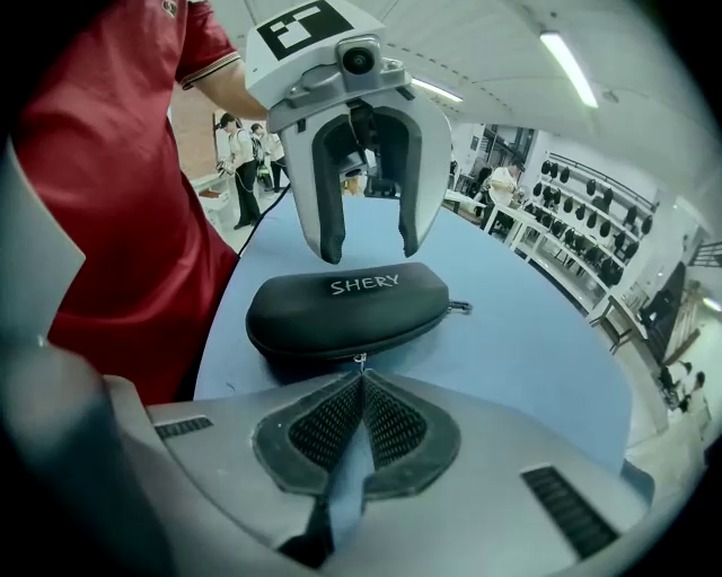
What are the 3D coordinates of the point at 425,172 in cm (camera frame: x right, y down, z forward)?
(3.4, -6.3, 8.0)

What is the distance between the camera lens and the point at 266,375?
0.391 feet

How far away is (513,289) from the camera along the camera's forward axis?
262 mm

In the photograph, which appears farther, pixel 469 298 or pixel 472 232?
pixel 472 232

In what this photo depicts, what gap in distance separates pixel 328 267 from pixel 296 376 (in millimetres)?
147

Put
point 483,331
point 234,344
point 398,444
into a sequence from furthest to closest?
1. point 483,331
2. point 234,344
3. point 398,444

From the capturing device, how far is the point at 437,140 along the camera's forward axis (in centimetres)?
7.5

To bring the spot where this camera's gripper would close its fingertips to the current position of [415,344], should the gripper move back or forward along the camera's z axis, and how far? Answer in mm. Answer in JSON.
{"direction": "forward", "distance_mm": 52}

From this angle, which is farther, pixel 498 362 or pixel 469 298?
pixel 469 298

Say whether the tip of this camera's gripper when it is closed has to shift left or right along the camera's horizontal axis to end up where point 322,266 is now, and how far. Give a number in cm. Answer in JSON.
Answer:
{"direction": "left", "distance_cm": 5.3}

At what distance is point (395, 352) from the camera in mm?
151

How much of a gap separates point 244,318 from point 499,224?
13.766ft

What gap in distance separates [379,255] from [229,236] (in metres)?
2.615

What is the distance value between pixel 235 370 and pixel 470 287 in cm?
31.3

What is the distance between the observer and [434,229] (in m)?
0.416

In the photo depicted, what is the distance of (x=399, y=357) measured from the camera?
0.483 feet

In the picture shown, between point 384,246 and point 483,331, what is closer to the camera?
point 483,331

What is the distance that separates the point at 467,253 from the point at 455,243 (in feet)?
0.128

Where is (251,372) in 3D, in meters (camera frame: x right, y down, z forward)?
(-0.094, 0.070, 0.117)

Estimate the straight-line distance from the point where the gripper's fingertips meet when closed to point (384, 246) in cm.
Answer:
23.8

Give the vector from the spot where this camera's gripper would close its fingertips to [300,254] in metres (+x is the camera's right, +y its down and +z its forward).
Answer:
(-0.092, -0.105, 0.145)

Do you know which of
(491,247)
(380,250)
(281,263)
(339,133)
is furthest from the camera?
(491,247)

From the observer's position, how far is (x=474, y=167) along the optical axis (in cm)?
422.3

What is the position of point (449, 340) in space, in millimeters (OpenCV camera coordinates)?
(90, 57, 165)

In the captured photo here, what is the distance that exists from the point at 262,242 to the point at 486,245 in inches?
21.04

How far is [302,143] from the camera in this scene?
0.280 feet

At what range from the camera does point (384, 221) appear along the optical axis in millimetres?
401
